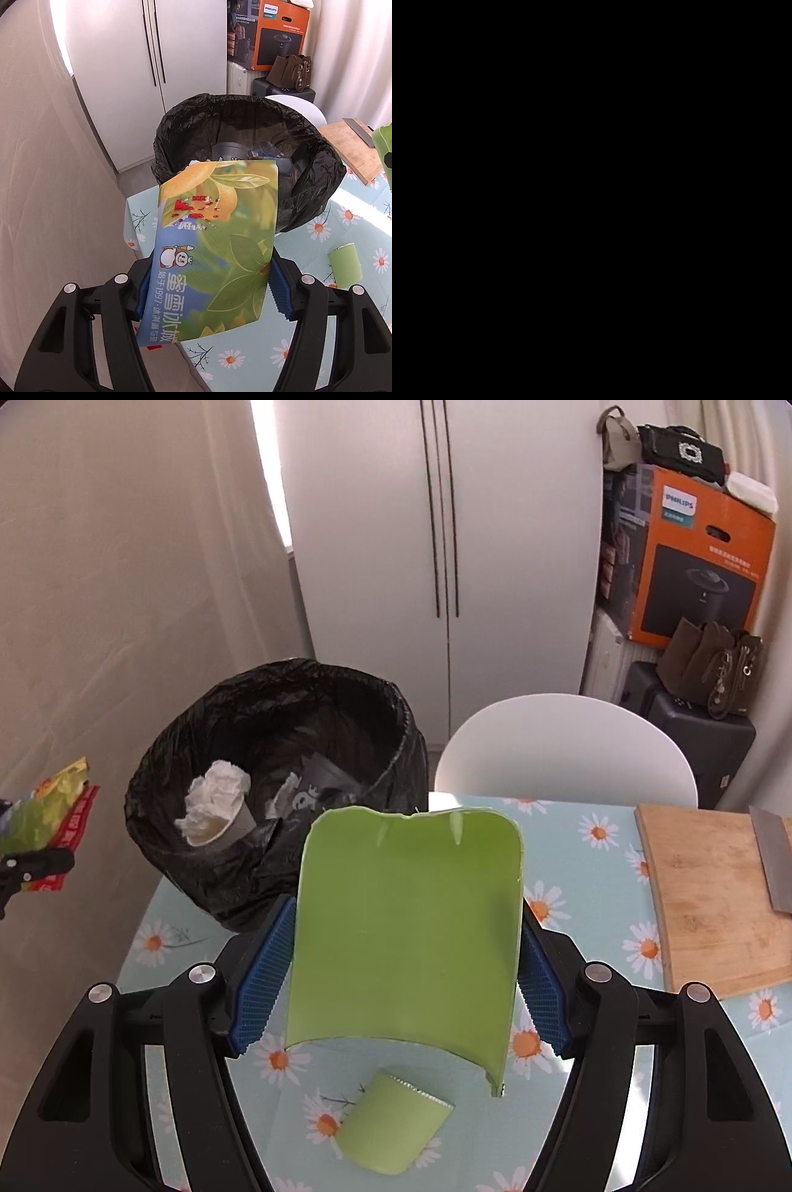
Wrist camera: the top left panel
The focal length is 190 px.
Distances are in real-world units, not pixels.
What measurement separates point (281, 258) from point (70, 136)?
828 millimetres

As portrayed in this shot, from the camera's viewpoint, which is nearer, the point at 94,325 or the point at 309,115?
the point at 94,325

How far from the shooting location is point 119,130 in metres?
1.17

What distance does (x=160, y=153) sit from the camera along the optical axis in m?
0.22

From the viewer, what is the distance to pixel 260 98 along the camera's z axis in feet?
0.93

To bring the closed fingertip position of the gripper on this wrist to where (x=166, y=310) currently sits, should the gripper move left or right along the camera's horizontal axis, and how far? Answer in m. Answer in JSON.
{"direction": "left", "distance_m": 0.026}

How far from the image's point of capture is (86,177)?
68.9cm

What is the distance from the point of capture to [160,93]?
1.08 m

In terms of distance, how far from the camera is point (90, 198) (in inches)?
26.30

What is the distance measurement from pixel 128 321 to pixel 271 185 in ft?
0.33

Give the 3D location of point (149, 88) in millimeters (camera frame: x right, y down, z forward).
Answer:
(-315, -681, 1024)

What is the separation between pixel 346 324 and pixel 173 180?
12.0 centimetres

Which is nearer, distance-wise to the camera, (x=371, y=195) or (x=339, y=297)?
(x=339, y=297)

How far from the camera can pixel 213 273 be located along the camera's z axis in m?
0.08

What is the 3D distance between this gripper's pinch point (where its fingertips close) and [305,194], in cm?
10.6

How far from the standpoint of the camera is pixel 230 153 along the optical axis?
1.072 ft

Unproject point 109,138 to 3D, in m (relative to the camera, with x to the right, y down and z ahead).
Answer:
(-0.620, -0.402, 1.176)

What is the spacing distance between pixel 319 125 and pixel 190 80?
0.91m

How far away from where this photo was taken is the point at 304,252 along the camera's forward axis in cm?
30.1

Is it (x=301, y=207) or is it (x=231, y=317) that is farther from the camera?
(x=301, y=207)

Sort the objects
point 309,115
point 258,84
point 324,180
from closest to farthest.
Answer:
1. point 324,180
2. point 309,115
3. point 258,84

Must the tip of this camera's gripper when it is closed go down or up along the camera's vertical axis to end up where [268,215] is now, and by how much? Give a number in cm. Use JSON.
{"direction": "up", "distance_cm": 2.4}

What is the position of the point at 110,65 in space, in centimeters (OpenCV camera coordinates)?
(-51.7, -74.7, 79.5)

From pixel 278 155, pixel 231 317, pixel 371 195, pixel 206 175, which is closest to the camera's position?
pixel 231 317

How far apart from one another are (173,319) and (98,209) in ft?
2.43

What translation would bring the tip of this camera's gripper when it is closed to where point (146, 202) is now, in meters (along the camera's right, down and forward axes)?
(-0.122, -0.021, 0.272)

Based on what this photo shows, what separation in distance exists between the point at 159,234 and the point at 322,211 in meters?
0.21
